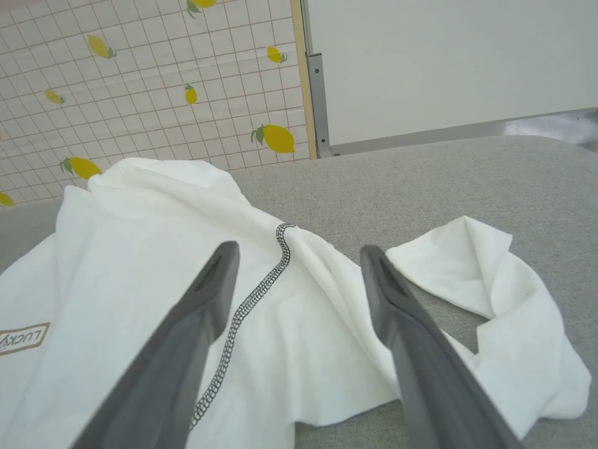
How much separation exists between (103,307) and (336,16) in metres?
0.917

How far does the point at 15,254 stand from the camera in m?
0.294

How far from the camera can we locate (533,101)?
3.269 ft

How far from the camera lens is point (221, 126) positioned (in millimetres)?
834

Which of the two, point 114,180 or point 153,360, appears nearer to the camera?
point 153,360

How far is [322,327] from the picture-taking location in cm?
18.3

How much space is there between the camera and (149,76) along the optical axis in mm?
749

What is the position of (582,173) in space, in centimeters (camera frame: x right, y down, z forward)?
(26.9, -4.9, 29.3)

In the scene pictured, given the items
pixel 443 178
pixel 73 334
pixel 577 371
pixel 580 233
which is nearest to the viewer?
pixel 577 371

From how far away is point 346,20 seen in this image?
2.758 ft

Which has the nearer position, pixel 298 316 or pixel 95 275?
pixel 298 316

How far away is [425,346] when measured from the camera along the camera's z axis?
0.229ft

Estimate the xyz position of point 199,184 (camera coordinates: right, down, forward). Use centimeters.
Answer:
(-11.1, -4.4, 33.8)

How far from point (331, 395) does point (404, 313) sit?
3.89 inches

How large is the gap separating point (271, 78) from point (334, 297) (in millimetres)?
715

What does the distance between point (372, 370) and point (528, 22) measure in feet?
3.720

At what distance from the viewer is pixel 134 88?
764 mm

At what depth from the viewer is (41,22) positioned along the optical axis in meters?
0.659

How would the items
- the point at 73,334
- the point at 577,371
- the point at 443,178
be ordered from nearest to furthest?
the point at 577,371 → the point at 73,334 → the point at 443,178

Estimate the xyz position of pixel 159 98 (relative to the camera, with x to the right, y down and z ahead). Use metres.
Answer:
(-0.363, -0.329, 0.782)

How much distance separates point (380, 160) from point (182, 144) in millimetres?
677

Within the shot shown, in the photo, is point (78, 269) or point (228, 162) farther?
point (228, 162)

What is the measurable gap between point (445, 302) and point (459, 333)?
0.071 feet
